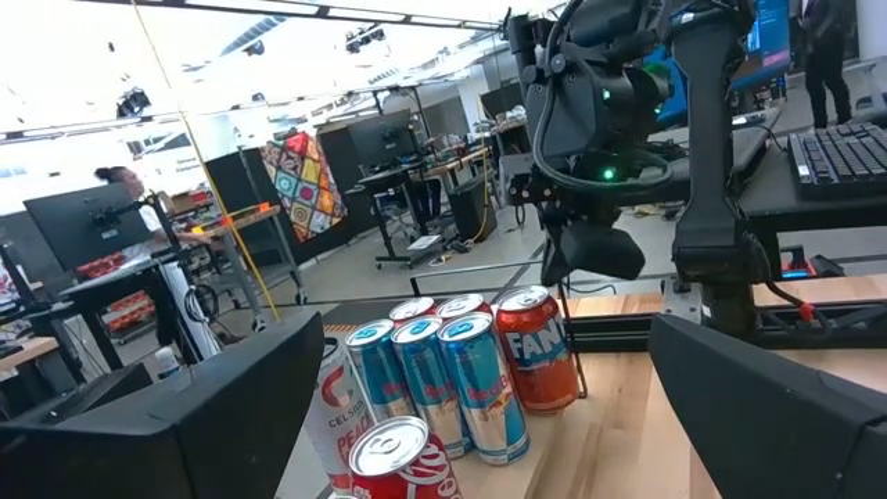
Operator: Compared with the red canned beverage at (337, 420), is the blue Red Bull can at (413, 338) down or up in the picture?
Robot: up
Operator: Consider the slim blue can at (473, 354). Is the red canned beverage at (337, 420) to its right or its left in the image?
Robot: left
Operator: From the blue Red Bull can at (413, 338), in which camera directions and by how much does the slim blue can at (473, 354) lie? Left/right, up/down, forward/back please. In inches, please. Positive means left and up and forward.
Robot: (-2.1, -0.3, -1.1)
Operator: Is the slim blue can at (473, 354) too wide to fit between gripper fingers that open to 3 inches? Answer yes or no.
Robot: No
